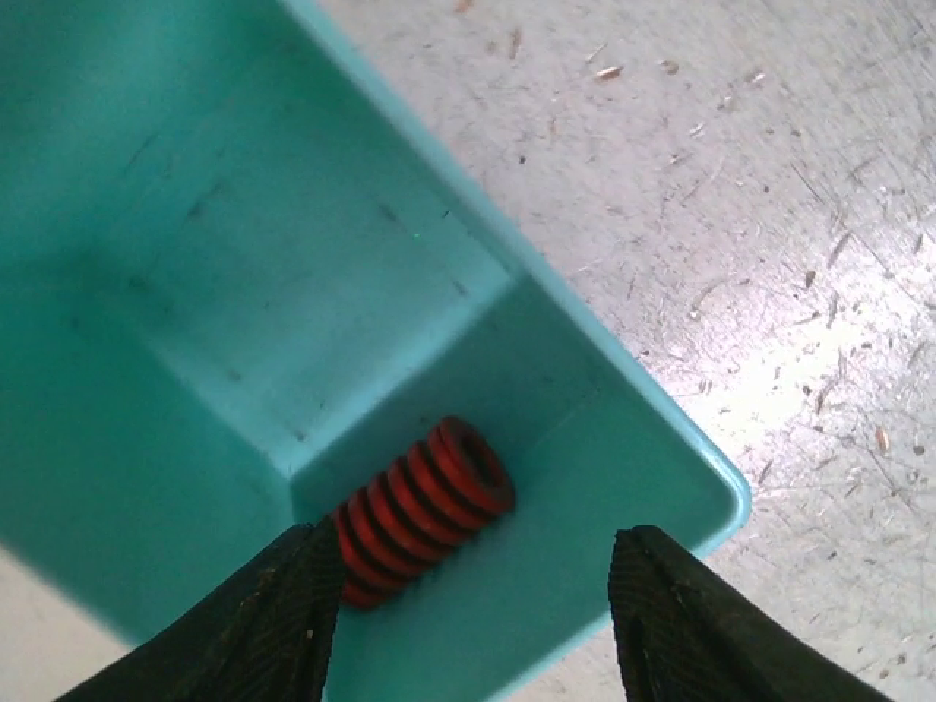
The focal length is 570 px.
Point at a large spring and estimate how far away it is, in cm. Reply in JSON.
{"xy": [449, 486], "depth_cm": 14.5}
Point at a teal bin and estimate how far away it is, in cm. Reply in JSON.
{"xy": [258, 281], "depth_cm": 15.7}
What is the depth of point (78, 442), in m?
0.128
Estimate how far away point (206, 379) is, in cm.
16.4
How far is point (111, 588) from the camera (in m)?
0.114
